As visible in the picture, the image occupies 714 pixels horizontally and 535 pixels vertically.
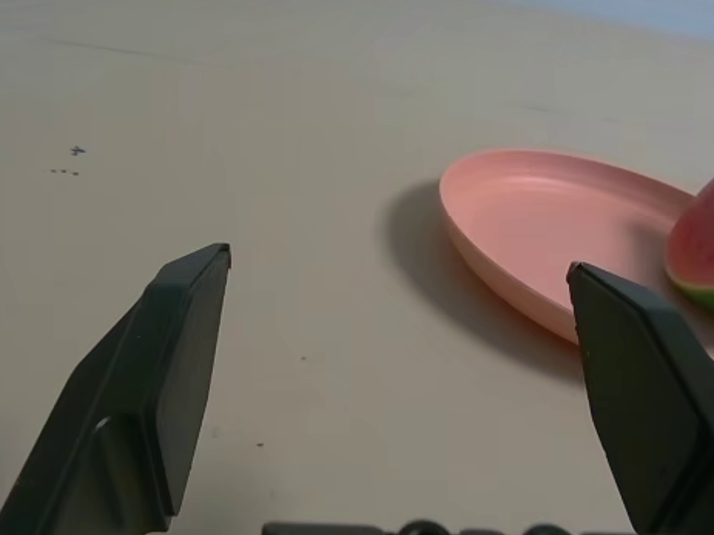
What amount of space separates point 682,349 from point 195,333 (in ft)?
0.25

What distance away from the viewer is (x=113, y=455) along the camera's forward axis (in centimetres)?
8.1

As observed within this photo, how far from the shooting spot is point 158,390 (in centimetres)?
8.3

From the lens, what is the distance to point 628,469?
3.93 inches

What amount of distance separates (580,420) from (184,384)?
0.17m

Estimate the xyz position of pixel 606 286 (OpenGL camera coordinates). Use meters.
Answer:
(0.046, -0.003, -0.112)

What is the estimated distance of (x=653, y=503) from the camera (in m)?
0.09

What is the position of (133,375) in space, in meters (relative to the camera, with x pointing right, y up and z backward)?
(-0.031, -0.015, -0.084)

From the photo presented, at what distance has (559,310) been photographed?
235 mm

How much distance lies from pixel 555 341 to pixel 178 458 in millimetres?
199

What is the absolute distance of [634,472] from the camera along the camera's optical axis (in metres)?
0.10

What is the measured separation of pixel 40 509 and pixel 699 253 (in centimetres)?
29.6

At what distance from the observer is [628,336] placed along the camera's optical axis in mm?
103

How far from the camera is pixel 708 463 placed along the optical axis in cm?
8.2

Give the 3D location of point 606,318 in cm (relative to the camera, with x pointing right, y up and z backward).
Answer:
(4.5, -0.9, -11.0)

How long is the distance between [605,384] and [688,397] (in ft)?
0.07

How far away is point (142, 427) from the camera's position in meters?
0.08
